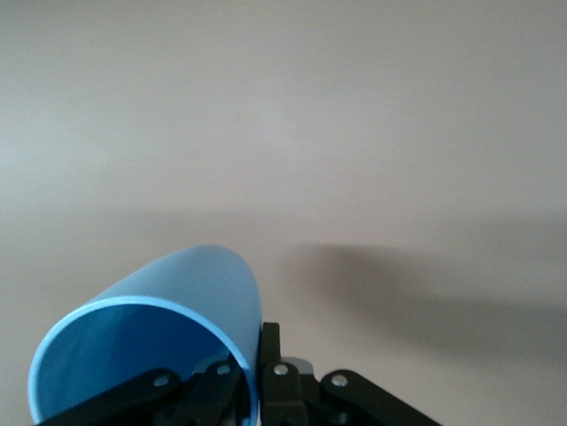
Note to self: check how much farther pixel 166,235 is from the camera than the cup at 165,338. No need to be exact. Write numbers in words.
Eighteen centimetres
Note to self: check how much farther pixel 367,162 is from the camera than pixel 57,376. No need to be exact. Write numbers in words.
Fifteen centimetres
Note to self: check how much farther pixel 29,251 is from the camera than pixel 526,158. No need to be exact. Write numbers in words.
Twenty-two centimetres
